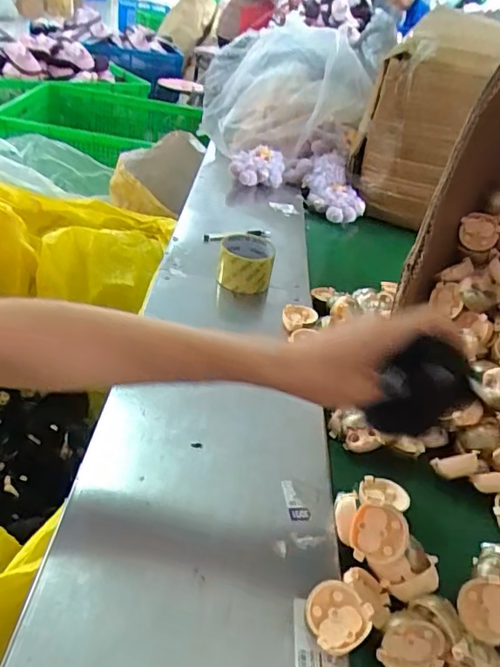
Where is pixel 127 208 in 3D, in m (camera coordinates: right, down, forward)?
(-0.282, -0.288, 1.206)

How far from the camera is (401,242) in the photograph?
1142mm

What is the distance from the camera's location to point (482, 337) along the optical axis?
0.624 m

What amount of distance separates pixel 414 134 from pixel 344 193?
0.179 meters

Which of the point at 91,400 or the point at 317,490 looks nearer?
the point at 317,490

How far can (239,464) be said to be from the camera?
0.525 m

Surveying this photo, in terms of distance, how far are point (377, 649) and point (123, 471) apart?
0.853ft

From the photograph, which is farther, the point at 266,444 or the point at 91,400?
the point at 91,400

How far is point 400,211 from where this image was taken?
1153mm

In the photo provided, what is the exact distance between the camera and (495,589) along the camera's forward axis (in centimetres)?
44.1

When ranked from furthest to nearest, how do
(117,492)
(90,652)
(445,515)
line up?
(445,515)
(117,492)
(90,652)

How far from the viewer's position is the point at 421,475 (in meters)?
0.567

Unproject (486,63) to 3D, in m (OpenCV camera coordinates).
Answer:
(0.449, -0.513, 0.995)

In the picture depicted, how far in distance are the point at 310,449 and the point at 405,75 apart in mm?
813

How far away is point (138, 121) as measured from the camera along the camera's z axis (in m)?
2.117

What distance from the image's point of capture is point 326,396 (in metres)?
0.406

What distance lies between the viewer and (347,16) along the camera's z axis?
228.8cm

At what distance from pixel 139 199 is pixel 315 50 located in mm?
494

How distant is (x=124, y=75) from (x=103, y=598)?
8.027 feet

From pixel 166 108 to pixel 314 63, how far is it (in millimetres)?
1001

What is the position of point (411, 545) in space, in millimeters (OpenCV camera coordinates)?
(138, 182, 449)

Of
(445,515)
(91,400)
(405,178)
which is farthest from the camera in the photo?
(405,178)

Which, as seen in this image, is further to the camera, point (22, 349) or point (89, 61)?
point (89, 61)
